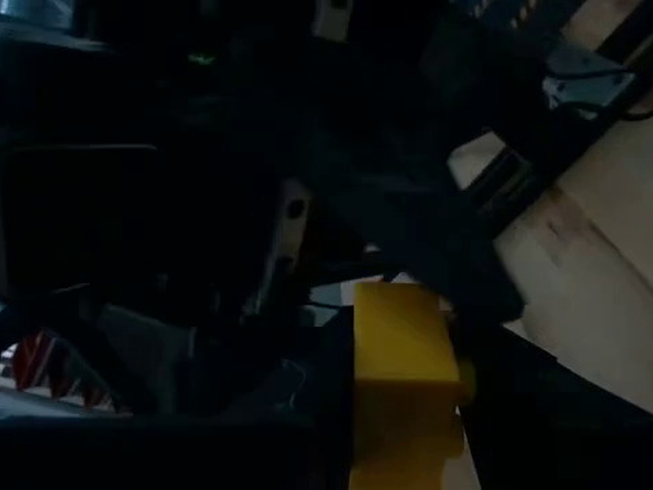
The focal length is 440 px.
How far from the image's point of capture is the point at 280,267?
0.504 ft

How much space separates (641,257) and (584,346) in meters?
0.08

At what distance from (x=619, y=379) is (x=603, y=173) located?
0.18 m

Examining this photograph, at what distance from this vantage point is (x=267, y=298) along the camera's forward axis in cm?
15.9

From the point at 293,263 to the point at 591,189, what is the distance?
0.33 meters

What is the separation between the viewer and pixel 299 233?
14.9 cm

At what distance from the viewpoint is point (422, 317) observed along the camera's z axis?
3.75 inches

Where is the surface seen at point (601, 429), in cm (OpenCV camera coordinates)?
(3.2, 2.1, 4.8)

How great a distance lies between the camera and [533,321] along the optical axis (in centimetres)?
36.0

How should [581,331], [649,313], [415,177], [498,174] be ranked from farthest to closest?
[498,174] > [581,331] > [649,313] > [415,177]

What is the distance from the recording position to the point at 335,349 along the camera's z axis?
0.261ft

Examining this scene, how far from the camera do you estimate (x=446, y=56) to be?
34.3 cm

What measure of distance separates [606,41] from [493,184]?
169 millimetres

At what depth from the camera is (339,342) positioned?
0.273 feet

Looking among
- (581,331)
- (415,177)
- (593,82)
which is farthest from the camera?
(593,82)

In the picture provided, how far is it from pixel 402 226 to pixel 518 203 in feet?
1.26

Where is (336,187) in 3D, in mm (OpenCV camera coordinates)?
(2, -13, 98)

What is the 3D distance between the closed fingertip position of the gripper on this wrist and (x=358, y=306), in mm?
17

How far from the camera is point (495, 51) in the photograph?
1.140 feet

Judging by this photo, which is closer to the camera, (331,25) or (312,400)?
(312,400)

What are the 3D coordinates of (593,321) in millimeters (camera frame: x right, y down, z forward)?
(201, 58, 314)

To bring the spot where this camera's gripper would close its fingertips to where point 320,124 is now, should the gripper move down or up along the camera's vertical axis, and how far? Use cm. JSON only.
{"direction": "up", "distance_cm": 4.7}

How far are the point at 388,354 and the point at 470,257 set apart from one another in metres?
0.03

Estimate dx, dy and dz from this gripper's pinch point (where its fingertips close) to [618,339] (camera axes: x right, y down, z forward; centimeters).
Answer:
(18.5, 4.8, 18.5)

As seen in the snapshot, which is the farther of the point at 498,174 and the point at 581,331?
the point at 498,174

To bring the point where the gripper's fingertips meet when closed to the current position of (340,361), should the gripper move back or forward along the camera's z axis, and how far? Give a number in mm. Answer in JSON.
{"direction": "back", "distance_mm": 31}

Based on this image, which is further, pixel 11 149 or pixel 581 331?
pixel 581 331
